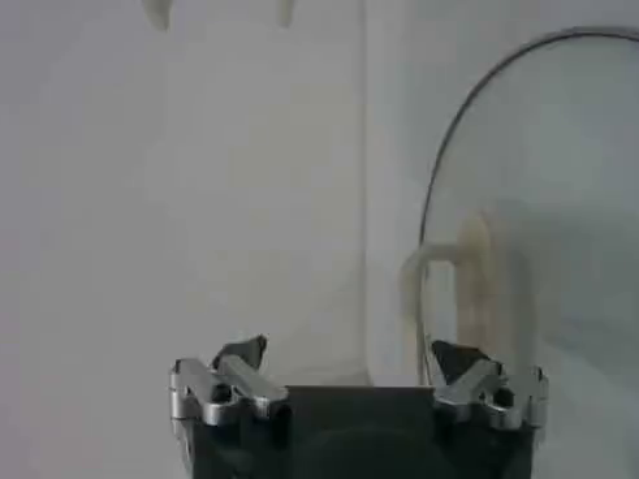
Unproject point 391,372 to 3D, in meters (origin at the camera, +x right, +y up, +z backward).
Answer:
(0.081, -0.150, -0.480)

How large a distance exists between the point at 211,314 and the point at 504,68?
439 millimetres

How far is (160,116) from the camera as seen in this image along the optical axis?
1.665ft

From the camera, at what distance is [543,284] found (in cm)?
21.8

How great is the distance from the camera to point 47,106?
1.593 ft

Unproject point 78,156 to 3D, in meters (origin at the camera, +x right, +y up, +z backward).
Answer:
(-0.277, 0.095, -0.499)

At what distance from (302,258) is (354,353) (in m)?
0.153

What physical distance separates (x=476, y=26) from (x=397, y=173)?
179 millimetres

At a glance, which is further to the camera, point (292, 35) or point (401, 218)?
point (292, 35)

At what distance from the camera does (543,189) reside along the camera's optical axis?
21.4 cm

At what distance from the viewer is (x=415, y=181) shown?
1.263 feet

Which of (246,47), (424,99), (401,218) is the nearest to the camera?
(424,99)

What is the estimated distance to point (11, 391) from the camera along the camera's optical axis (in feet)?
1.721

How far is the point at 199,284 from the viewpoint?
0.543 metres

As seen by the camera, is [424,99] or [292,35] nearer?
[424,99]

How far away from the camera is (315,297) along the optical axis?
57.1 centimetres

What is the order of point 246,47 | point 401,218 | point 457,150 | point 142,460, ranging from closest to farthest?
1. point 457,150
2. point 401,218
3. point 246,47
4. point 142,460

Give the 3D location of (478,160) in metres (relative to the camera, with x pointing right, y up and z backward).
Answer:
(0.102, 0.050, -0.272)

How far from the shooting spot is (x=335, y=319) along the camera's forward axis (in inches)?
22.80

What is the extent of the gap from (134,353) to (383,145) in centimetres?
39.6

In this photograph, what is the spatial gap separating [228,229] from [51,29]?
0.291m

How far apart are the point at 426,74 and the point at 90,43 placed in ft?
1.242

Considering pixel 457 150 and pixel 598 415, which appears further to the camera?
pixel 457 150
